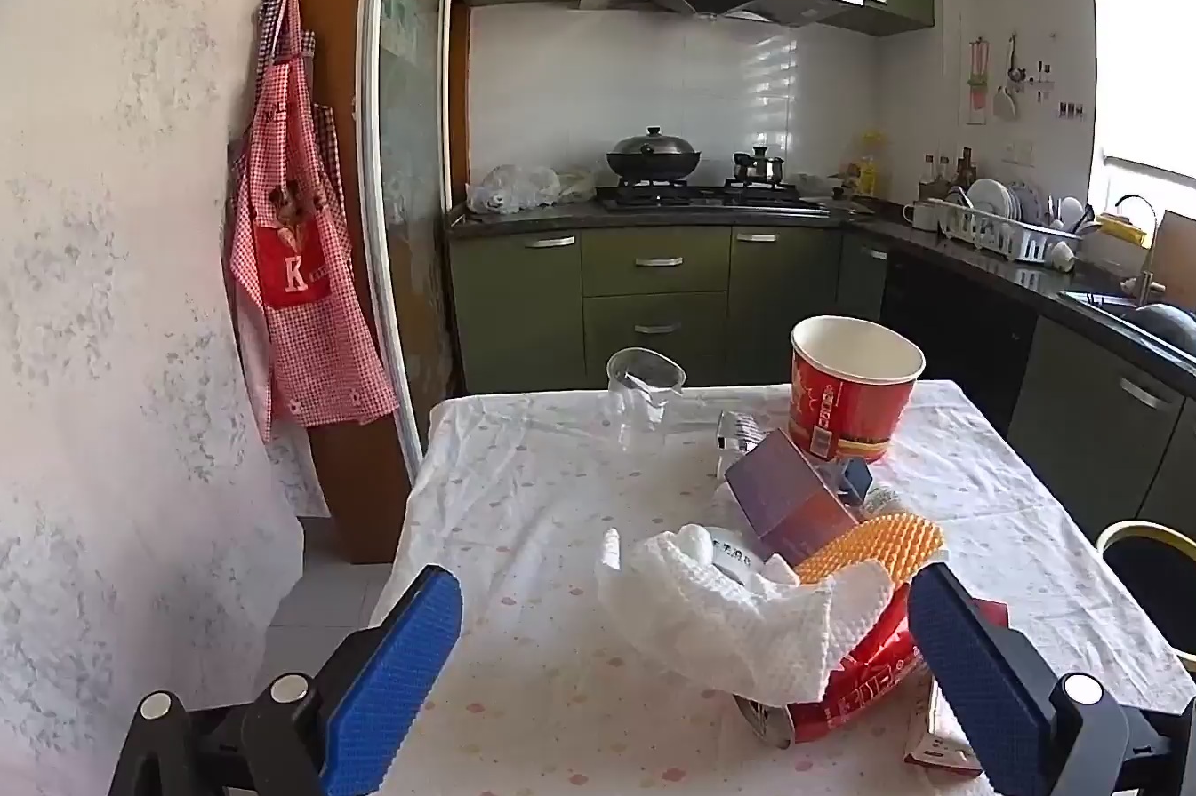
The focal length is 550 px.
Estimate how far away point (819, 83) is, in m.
1.919
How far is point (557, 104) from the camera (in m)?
1.770
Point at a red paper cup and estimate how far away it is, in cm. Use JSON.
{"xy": [831, 412], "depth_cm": 47.9}
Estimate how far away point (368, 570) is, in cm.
126.3
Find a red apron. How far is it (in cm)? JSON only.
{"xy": [308, 348], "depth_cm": 89.3}
